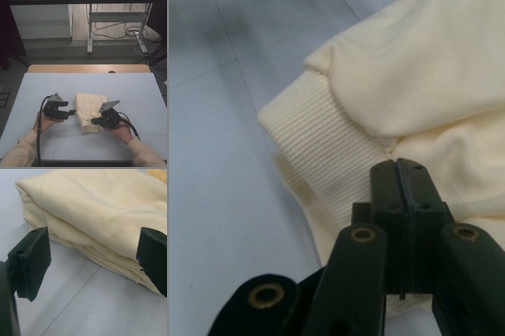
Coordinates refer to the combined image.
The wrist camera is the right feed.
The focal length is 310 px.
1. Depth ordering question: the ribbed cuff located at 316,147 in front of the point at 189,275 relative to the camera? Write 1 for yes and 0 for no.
1
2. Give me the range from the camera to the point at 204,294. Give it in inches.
6.0 inches.
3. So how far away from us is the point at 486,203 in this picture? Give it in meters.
0.113 meters.
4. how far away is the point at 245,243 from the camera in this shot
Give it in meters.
0.158 meters.
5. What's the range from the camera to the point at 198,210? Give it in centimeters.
17.5 centimeters.
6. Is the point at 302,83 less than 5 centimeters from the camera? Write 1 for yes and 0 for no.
0
